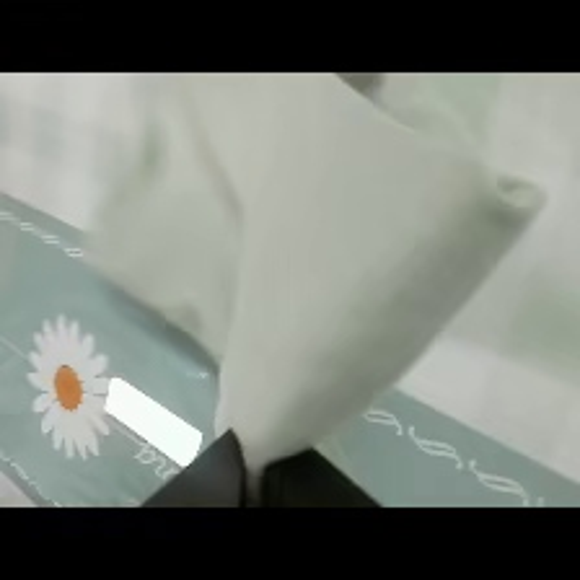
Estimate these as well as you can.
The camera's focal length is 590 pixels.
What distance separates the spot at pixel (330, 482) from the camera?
0.143 m

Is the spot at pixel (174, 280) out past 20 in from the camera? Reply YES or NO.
NO

